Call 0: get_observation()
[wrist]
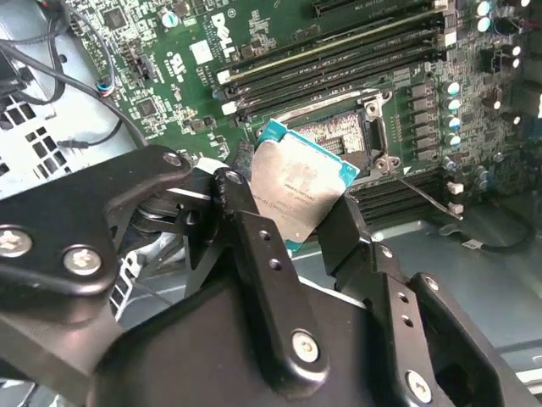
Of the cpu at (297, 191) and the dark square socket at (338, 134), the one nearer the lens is the cpu.
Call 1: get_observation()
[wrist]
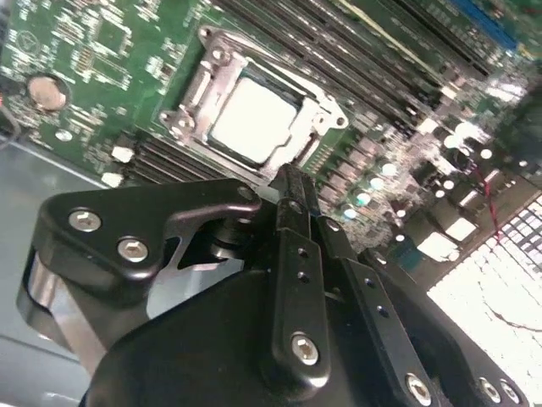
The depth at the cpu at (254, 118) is 20 centimeters.
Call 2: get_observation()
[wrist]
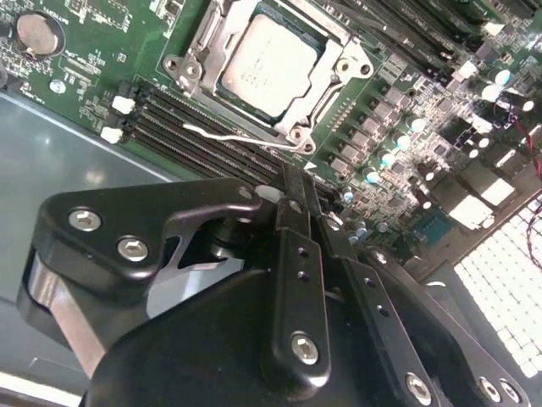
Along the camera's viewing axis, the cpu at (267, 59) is 18 centimeters out.
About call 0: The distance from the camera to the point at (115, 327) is 6 centimeters.
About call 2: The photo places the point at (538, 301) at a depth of 16 centimeters.
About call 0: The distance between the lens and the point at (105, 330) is 6 centimeters.
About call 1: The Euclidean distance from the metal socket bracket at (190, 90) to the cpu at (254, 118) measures 4 centimeters.
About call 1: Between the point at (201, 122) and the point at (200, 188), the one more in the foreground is the point at (200, 188).
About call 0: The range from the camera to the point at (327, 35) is 22 centimeters.
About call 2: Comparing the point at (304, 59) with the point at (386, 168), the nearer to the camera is the point at (304, 59).
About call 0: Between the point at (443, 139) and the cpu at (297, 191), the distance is 18 centimeters.
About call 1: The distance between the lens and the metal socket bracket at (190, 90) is 20 centimeters.
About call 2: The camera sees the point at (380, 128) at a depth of 21 centimeters.
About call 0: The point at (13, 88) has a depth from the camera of 19 centimeters.
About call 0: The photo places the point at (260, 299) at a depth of 7 centimeters.
